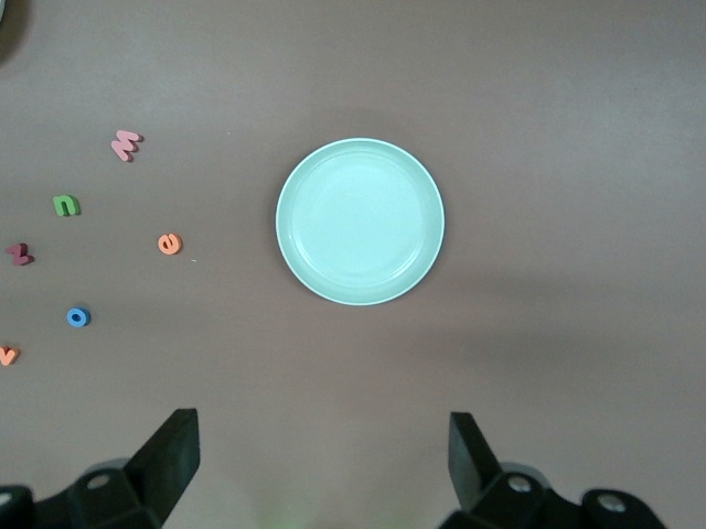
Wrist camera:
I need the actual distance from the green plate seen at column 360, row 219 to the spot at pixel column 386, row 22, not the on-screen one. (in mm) 225
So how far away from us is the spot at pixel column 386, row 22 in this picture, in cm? 47.8
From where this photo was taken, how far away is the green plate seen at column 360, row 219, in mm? 522
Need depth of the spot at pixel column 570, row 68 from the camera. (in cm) 48.9
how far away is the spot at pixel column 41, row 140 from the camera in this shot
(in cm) 50.5
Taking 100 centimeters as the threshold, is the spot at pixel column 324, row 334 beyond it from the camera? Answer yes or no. No
